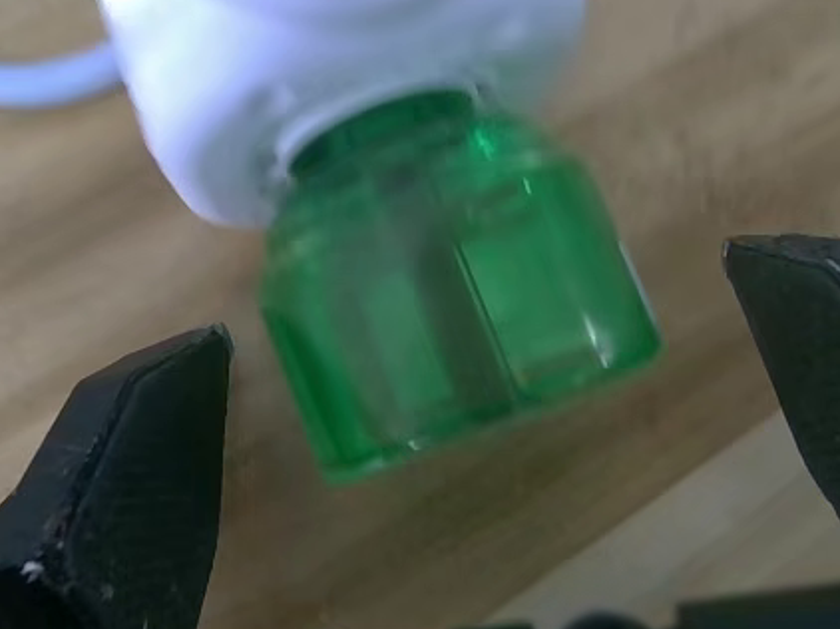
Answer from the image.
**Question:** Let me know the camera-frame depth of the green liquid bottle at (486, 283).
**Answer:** Around 83 mm

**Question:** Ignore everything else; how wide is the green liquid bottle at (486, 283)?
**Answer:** Around 41 mm

